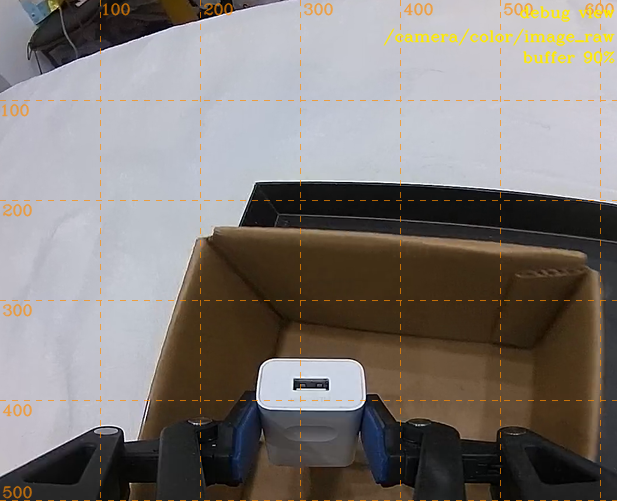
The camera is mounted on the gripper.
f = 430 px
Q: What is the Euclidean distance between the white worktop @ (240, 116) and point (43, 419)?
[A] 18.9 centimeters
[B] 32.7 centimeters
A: B
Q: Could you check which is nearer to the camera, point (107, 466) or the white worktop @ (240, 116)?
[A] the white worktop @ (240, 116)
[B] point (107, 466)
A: B
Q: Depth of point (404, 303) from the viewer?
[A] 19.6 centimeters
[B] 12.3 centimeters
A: A
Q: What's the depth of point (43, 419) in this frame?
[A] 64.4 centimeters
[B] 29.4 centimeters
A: B
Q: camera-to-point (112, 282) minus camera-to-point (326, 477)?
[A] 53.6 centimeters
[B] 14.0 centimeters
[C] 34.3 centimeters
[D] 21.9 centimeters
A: B
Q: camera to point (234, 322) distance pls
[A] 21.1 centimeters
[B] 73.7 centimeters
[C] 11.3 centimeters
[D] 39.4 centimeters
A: A
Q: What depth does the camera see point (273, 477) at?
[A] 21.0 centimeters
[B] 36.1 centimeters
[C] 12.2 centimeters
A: A
